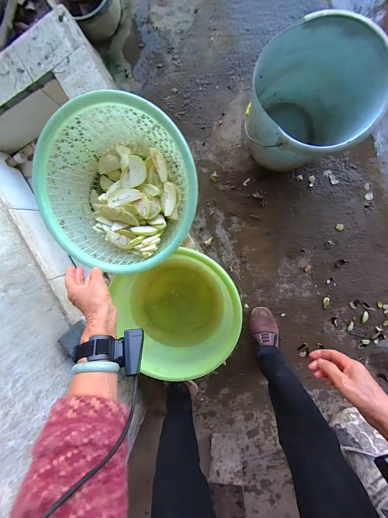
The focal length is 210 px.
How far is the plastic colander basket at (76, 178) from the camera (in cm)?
44.1
